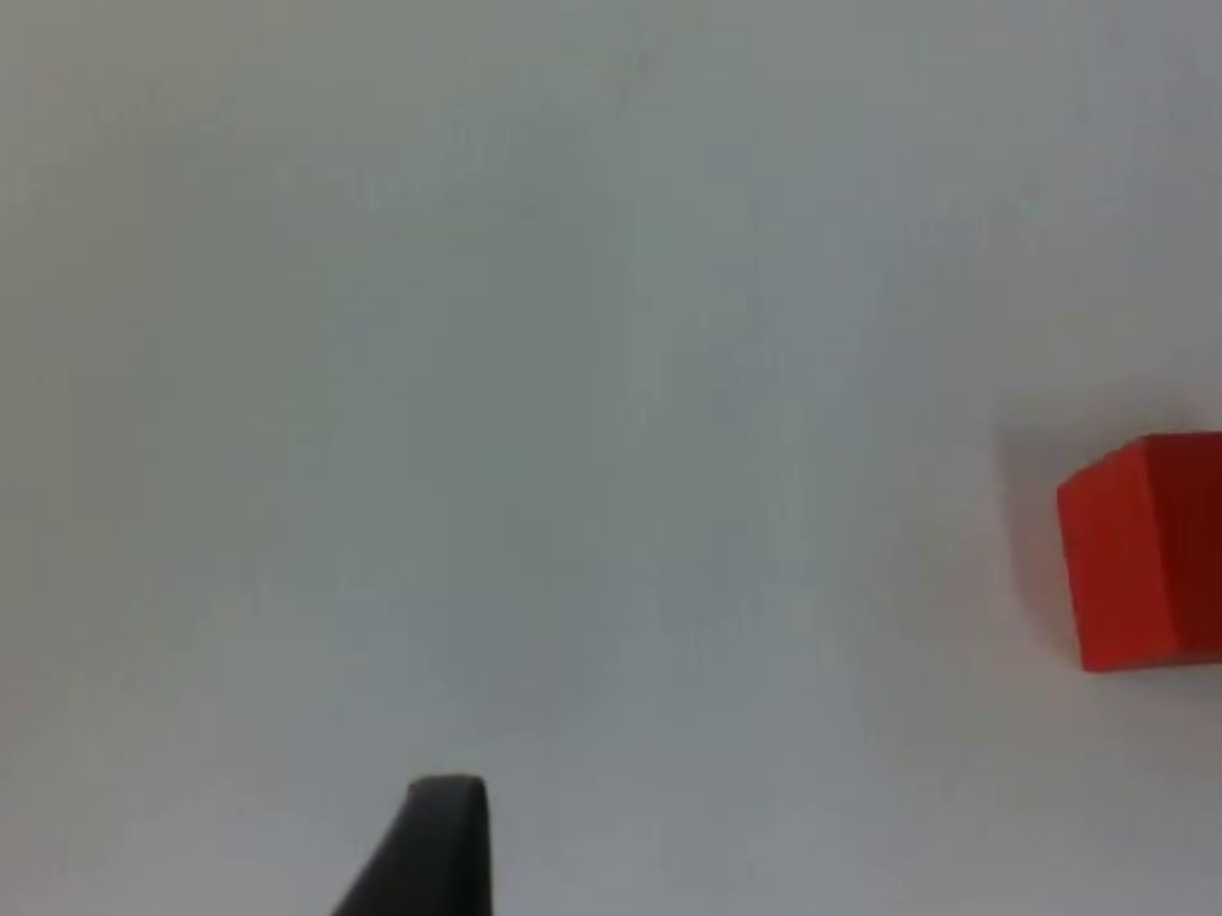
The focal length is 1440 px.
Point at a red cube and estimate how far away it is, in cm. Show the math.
Location: (1169, 552)
Edge pixels: (1162, 433), (1174, 664)
Span in the image = sqrt((1174 - 1162)^2 + (664 - 433)^2) = 231 px
Physical span: about 5.1 cm
Depth = focal length * physical span / span in the image = 1440 * 5.1 / 231 = 31.8 cm
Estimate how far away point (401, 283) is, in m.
0.382
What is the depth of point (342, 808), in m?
0.346
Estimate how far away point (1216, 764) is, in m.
0.357
